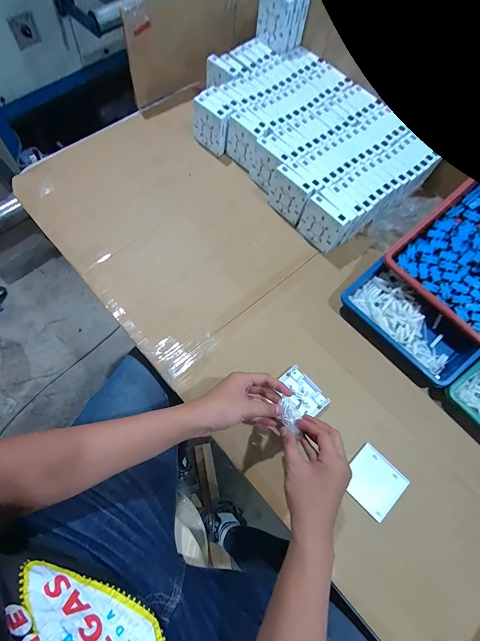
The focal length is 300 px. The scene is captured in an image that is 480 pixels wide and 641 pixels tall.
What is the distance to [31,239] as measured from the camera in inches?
52.68

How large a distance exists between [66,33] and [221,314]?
129.4 cm

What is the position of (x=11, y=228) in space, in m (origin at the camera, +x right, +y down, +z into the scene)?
(-0.997, -0.390, 1.260)

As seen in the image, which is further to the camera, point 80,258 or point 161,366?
point 80,258

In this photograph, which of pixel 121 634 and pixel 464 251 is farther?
pixel 464 251

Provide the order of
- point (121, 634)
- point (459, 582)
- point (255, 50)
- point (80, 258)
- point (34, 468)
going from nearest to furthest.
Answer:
point (121, 634) < point (34, 468) < point (459, 582) < point (80, 258) < point (255, 50)

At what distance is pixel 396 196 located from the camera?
27.45 inches

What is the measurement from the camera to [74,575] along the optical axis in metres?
0.26

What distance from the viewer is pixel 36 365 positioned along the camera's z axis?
1.16 m

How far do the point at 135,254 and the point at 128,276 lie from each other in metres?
0.06

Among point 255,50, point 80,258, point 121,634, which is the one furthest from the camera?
point 255,50

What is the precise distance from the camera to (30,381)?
1.14 metres

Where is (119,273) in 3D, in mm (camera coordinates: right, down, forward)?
(-247, -91, 601)

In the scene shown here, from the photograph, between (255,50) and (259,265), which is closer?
(259,265)

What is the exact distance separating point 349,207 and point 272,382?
0.38 metres

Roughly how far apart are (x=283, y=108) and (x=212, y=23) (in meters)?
0.32

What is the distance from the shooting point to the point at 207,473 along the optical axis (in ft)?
3.54

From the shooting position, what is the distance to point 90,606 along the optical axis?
9.42 inches

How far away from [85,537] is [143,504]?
0.266 ft

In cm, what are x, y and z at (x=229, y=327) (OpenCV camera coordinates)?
(-2.5, 1.8, 57.9)

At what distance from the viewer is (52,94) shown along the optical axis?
3.934 ft

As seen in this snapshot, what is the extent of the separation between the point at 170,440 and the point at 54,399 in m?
1.02

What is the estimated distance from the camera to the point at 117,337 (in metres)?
1.27
